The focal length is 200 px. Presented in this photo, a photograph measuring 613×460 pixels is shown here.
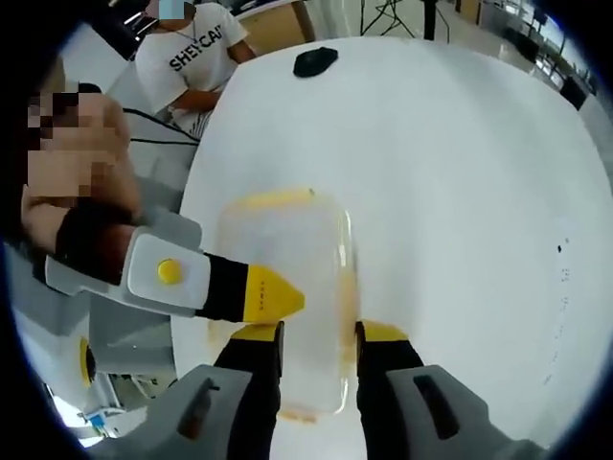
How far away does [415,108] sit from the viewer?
0.705 feet

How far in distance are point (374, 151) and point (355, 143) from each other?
26 millimetres

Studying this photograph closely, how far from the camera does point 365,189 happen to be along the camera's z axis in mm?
207

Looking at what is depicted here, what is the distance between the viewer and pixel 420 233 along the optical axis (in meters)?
0.182

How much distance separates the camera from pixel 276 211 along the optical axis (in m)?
0.227

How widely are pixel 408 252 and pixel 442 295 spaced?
58mm

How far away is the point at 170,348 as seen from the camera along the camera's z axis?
243mm

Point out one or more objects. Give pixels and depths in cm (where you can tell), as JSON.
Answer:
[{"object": "container", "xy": [311, 254], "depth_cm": 20.6}, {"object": "white shirt", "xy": [186, 57]}]

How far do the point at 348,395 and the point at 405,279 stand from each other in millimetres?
137

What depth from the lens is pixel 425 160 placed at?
0.197 metres

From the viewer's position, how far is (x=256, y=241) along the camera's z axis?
0.225 meters

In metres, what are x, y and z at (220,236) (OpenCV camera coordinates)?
(-0.119, 0.004, 0.240)

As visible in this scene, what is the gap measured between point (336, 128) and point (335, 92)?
8.1 centimetres

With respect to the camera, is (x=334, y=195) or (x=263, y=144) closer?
(x=334, y=195)

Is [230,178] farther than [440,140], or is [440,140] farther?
[230,178]

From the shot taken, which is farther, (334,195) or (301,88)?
(301,88)

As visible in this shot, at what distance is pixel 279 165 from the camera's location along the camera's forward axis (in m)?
0.242

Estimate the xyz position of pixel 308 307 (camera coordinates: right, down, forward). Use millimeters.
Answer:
(-5, 74, 194)
